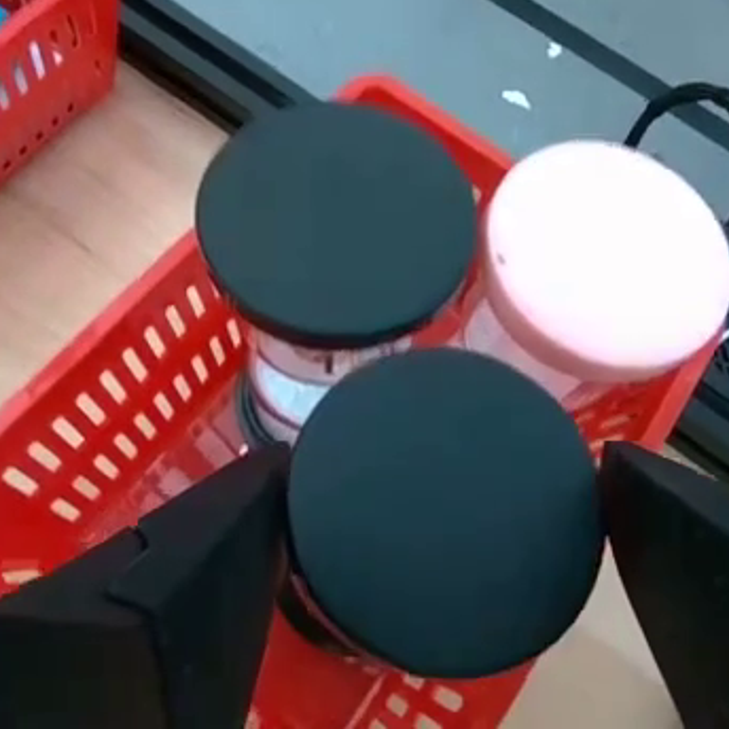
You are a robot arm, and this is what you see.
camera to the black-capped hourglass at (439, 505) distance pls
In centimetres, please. 9.0
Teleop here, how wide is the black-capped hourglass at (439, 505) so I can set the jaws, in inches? 1.6
